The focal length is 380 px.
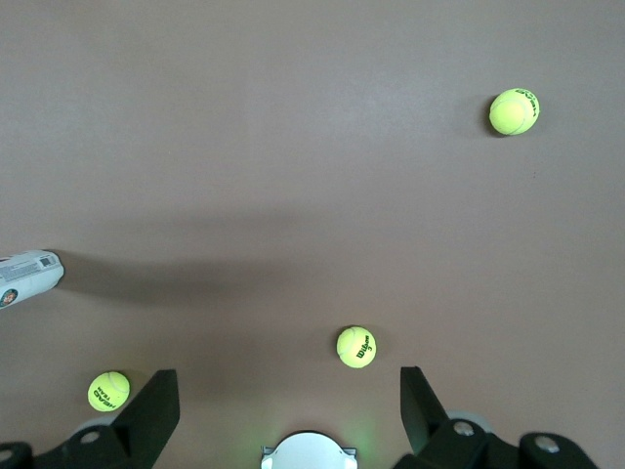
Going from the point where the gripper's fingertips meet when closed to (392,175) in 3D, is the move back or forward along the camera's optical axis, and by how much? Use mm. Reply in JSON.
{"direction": "forward", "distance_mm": 464}

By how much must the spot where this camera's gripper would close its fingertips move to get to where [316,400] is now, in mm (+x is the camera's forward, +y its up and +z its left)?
(564, -257, -15)

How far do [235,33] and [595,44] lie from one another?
0.554 meters

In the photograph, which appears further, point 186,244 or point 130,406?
point 186,244

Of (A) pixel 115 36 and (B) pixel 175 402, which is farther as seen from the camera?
(A) pixel 115 36

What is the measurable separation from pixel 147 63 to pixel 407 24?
413mm

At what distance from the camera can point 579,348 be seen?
0.689 m

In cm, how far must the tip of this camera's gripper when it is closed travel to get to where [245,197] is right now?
50.7

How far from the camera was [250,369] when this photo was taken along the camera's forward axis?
716 mm

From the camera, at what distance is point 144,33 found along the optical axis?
0.589 metres

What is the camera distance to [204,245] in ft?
2.178

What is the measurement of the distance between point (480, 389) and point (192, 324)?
21.91 inches

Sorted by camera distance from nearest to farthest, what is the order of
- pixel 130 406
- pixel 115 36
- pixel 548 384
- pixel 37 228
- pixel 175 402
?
pixel 130 406 → pixel 175 402 → pixel 115 36 → pixel 37 228 → pixel 548 384

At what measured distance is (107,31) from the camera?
1.934 feet

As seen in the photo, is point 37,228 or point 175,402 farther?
point 37,228

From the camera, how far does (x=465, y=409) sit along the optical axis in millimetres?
724

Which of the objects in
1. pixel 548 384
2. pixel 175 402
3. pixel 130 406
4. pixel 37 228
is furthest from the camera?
pixel 548 384

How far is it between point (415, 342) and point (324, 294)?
7.55 inches

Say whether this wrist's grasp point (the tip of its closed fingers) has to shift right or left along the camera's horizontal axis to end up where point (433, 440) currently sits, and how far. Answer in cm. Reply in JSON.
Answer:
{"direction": "right", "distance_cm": 4.4}

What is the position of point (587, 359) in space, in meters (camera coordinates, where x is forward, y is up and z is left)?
(0.693, -0.228, -0.505)

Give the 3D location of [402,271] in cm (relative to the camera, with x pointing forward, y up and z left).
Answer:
(66.4, -6.2, -15.5)

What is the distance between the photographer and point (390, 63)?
59.0 centimetres

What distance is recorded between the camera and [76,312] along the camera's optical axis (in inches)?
27.50

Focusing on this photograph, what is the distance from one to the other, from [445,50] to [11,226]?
2.607 feet

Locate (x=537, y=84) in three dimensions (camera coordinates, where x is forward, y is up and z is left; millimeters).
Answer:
(590, 239, -351)

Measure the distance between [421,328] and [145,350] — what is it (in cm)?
51.9

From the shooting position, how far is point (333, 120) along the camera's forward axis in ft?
2.005
